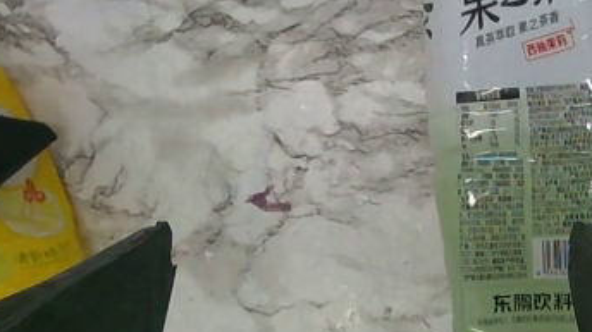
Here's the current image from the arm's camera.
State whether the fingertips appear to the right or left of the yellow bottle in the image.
right
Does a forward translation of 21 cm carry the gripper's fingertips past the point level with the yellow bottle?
yes
